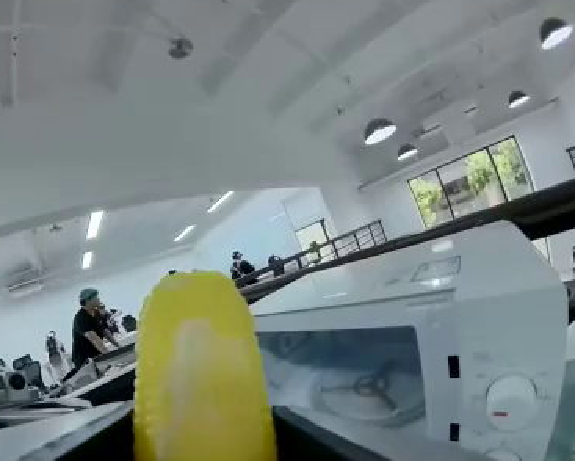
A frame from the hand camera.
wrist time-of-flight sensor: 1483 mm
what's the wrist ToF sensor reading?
The wrist time-of-flight sensor reads 1483 mm.
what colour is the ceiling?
White
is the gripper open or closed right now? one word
Open
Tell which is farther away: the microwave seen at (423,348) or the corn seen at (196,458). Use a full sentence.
Looking at the microwave seen at (423,348) and the corn seen at (196,458), the one further back is the microwave.
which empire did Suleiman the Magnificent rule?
The Ottoman Empire
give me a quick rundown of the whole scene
A yellow corn cob is right in front of the gripper, with a white microwave behind it. The view is tilted and shows a big white room with pendant lamps, strip lights and a window with greenery outside. A few people and some equipment are in the background on the left.
